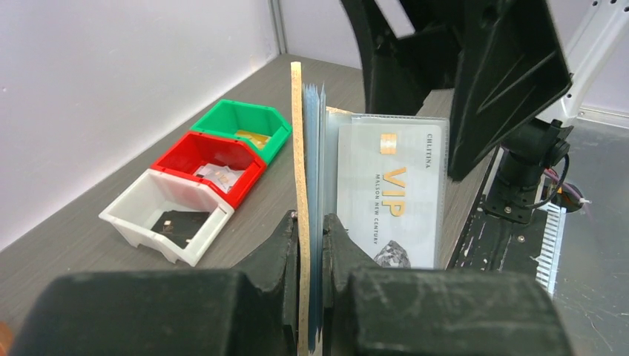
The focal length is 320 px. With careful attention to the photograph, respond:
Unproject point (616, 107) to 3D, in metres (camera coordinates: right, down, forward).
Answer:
(0.648, -0.155, 0.680)

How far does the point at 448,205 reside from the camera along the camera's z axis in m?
0.568

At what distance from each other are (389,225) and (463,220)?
0.433 metres

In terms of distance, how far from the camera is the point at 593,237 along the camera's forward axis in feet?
1.630

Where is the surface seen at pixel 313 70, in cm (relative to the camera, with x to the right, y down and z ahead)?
(-0.2, -33.3, 97.0)

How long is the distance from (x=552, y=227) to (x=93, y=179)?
0.904m

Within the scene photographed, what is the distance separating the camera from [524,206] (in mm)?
540

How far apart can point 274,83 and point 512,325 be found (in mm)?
962

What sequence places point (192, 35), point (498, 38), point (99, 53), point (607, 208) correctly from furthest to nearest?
point (192, 35) → point (99, 53) → point (607, 208) → point (498, 38)

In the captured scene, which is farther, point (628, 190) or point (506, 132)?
point (628, 190)

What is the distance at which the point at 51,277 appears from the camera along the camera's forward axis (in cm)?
54.3

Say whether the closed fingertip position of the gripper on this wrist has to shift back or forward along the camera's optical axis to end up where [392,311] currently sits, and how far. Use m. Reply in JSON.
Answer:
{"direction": "back", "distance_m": 0.117}

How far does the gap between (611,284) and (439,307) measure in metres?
0.594

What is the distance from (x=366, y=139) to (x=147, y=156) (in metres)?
0.721

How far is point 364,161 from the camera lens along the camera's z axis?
0.172 meters

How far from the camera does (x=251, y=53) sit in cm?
98.7

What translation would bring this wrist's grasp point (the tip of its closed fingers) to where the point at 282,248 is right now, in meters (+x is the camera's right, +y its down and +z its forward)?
(-0.007, 0.003, -0.051)

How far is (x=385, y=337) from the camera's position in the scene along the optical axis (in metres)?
0.032

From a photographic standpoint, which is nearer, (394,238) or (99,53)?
(394,238)

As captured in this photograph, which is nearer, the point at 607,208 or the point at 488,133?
the point at 488,133

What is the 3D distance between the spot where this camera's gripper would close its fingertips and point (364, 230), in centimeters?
3.9

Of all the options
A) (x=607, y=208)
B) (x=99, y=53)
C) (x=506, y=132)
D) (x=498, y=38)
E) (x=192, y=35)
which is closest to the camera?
(x=498, y=38)

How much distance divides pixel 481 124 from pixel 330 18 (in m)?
0.867

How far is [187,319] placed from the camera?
3.2cm

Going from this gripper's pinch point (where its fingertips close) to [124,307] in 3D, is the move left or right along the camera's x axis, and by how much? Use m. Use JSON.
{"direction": "left", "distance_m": 0.017}

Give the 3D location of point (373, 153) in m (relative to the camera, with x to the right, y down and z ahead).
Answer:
(0.032, -0.014, 0.171)

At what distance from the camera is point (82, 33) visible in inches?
23.88
